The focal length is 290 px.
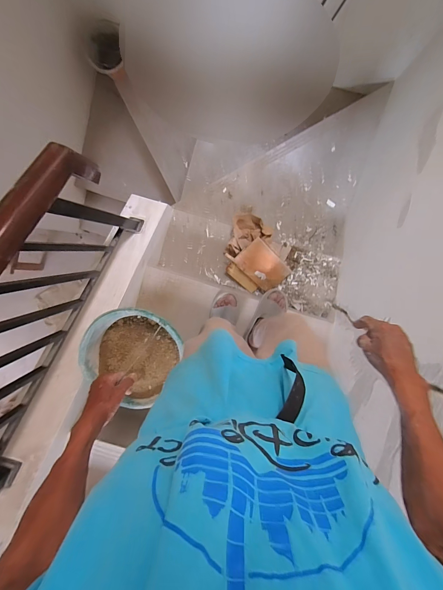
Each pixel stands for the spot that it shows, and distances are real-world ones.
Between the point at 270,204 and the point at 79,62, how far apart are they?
151.9 cm

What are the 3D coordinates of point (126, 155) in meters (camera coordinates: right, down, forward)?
(-0.625, -0.920, 1.898)

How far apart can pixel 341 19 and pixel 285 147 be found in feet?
1.90

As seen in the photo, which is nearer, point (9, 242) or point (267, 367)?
point (267, 367)

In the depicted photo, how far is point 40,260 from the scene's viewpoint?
91.18 inches

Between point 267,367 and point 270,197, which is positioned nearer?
point 267,367

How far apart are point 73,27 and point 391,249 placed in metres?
2.07

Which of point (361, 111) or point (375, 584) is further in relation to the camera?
point (361, 111)

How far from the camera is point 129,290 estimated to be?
1.08 metres

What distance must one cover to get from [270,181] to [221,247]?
0.44 meters

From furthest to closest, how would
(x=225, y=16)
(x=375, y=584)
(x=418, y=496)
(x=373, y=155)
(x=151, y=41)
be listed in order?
(x=151, y=41) > (x=225, y=16) > (x=373, y=155) > (x=418, y=496) > (x=375, y=584)

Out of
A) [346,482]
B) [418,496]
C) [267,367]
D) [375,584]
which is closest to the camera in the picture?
[375,584]

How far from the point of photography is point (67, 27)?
1.63 meters

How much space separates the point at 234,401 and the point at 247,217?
0.99 m

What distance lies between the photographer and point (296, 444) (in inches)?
11.11

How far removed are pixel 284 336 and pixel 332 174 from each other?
112.0 centimetres

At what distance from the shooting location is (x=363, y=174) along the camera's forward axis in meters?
1.37

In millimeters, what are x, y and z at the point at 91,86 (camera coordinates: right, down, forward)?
(-850, -1371, 1897)

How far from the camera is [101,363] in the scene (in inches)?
31.51

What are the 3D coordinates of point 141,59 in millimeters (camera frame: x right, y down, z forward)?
(-461, -1360, 1657)

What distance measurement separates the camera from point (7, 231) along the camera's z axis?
21.51 inches

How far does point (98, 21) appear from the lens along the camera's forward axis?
1.57 m

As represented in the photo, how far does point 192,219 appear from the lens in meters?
1.31
